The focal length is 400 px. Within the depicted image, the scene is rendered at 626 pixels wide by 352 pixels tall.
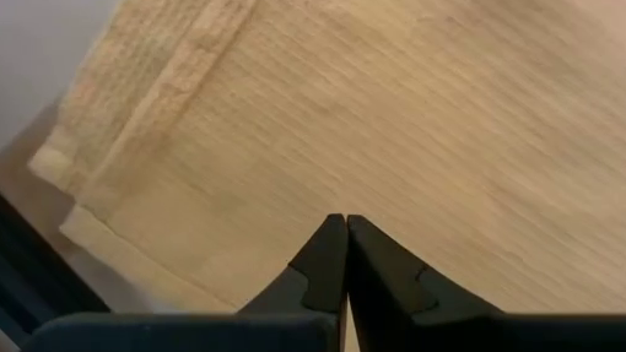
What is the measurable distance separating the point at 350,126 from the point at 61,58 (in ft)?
0.361

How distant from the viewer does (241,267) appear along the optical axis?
0.162 m

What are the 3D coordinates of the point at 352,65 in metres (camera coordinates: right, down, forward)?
(0.014, -0.040, 0.142)

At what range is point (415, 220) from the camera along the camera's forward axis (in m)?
0.155

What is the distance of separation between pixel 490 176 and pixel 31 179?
17.9cm

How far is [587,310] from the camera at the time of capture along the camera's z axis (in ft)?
0.530

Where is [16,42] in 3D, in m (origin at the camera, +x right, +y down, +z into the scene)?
(-0.110, -0.050, 0.143)

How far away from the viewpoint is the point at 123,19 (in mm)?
140

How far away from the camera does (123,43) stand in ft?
0.467

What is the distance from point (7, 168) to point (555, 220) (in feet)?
0.705

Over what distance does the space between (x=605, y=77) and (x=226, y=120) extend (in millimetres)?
138

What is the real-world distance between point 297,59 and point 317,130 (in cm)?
2.7

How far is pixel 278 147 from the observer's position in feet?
0.492

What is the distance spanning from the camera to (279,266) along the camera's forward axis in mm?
161

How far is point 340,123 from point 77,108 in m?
0.100

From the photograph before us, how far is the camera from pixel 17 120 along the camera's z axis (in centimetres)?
15.0

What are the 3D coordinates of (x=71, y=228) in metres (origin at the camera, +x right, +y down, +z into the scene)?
(-0.098, 0.021, 0.160)

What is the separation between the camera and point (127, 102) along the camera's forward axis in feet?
0.487
